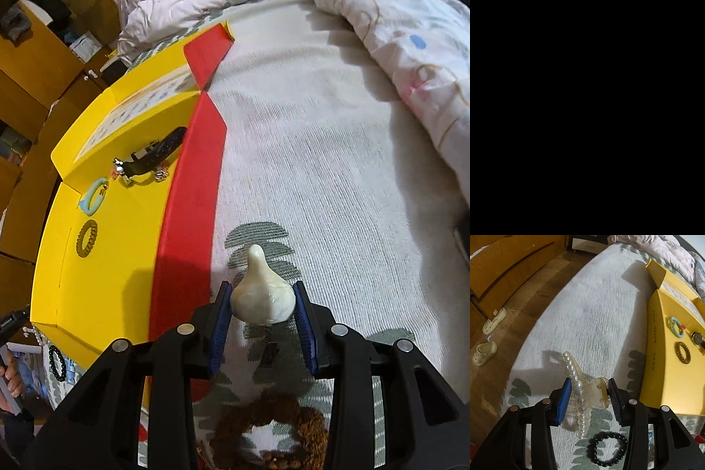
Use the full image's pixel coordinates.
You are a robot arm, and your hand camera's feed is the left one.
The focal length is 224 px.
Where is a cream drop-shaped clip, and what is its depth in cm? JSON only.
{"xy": [262, 298], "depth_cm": 9.8}
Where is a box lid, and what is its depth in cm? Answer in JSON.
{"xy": [146, 98], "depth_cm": 25.8}
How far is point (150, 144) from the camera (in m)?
0.234
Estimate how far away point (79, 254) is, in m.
0.241
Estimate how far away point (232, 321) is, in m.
0.144
